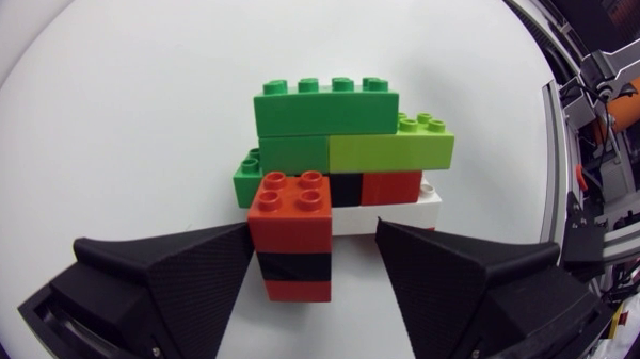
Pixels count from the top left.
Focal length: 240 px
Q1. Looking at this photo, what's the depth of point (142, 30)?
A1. Approx. 7.0 inches.

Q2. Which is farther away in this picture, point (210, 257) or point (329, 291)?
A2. Point (329, 291).

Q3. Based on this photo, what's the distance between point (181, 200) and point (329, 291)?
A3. Approx. 4.4 inches.

